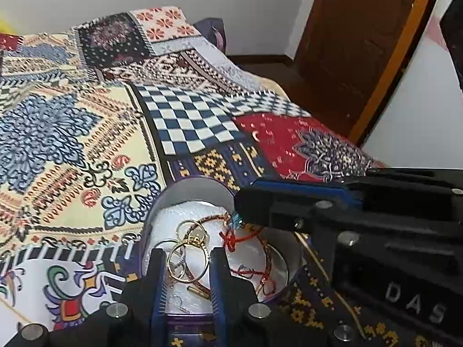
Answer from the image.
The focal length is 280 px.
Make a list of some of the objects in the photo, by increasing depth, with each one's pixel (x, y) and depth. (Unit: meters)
red string bracelet: [230, 241], 0.168 m
purple plastic container: [208, 190], 0.189 m

